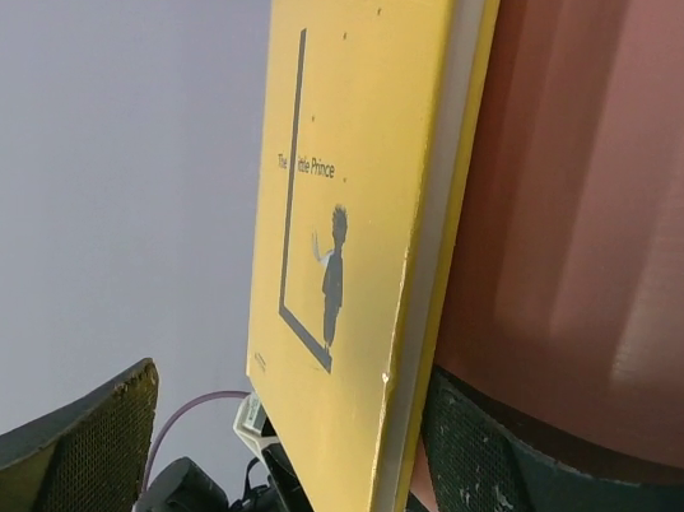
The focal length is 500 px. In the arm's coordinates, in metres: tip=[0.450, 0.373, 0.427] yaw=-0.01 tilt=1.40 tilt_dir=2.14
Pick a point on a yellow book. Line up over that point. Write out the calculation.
Yellow book: at (376, 73)
Where the gripper would land: (336, 366)
Gap right in the picture: about 0.034 m
Gap up in the picture: about 0.076 m
Picture right, in the arm's axes = (cos(yaw), sin(yaw)) = (cos(-0.01), sin(-0.01)) = (1.000, -0.010)
Picture up, in the arm's axes = (-sin(yaw), cos(yaw)) = (0.010, 1.000)
Move = gap right * picture right + gap up * picture up = 0.034 * (1.000, -0.010) + 0.076 * (0.010, 1.000) = (0.035, 0.076) m
Goal = tip + move = (0.450, 0.373) + (0.035, 0.076) = (0.485, 0.449) m
Distance to move = sqrt(0.035^2 + 0.076^2) = 0.084 m
Already lined up (within 0.02 m)? 0.084 >= 0.02, so no
